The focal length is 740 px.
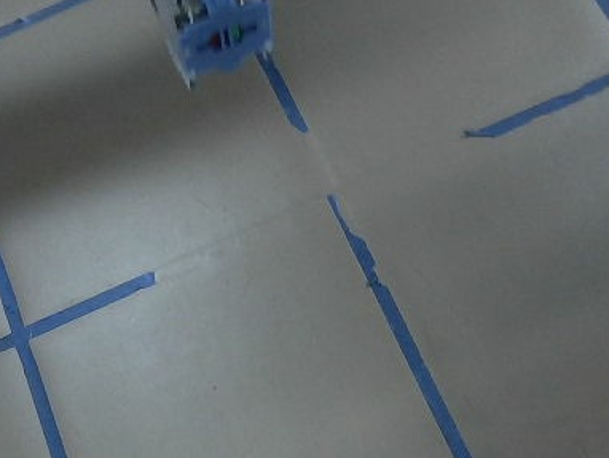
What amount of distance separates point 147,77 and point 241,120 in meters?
0.083

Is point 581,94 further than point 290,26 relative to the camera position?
No

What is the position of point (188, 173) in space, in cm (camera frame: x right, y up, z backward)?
(-8.3, 4.0, -53.5)

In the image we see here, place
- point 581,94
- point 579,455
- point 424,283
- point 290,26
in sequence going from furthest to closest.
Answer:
point 290,26 > point 581,94 > point 424,283 > point 579,455

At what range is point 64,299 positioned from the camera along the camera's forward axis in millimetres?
510

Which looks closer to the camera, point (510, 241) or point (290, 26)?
point (510, 241)

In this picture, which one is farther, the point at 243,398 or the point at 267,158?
the point at 267,158

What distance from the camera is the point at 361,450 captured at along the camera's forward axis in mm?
462

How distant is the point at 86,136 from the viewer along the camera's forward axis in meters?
0.551

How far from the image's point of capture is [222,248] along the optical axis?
1.686 feet

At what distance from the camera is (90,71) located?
570 millimetres

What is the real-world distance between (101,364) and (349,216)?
198 millimetres

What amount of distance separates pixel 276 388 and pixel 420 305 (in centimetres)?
10.9

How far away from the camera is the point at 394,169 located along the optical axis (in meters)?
0.525

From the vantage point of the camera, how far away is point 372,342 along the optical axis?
0.485m

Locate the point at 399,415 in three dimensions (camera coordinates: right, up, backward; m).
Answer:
(0.060, -0.119, -0.468)

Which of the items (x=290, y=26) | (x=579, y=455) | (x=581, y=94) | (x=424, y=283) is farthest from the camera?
(x=290, y=26)

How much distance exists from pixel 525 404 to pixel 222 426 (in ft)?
0.632

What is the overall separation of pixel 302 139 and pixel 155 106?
0.114 m

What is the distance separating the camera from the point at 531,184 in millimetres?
514

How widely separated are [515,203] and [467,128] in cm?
6.4

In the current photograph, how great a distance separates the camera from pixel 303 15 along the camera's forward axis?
57.2cm

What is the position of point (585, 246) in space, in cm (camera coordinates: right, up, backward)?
(18.5, -1.2, -49.7)
